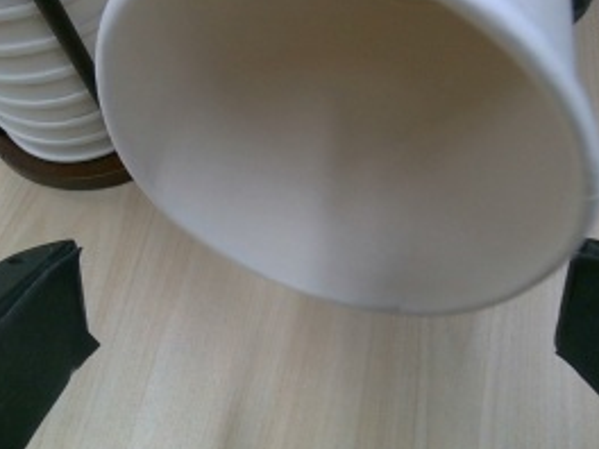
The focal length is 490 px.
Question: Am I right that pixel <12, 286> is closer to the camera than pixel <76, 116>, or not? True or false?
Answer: True.

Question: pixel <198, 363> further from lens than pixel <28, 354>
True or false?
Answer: True.

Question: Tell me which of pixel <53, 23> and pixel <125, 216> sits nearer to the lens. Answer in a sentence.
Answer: Pretty sure it's pixel <53, 23>.

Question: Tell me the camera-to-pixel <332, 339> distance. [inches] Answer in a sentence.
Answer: The depth is 8.0 inches.

